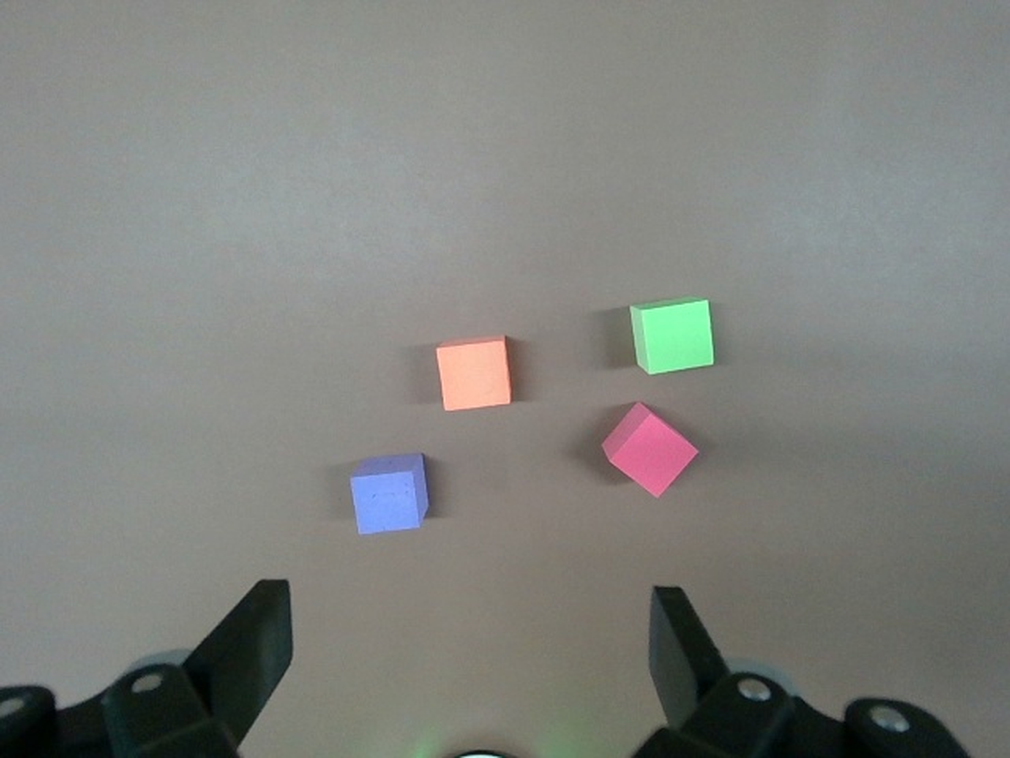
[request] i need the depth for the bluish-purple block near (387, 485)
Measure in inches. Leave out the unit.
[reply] 23.4
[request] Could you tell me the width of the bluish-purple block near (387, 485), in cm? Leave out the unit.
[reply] 7.0
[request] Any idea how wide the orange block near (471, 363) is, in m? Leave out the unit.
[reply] 0.062
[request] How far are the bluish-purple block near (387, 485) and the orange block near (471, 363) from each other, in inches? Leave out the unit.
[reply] 5.7
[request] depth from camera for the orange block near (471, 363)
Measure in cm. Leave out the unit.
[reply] 56.7
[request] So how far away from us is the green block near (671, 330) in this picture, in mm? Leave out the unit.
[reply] 553
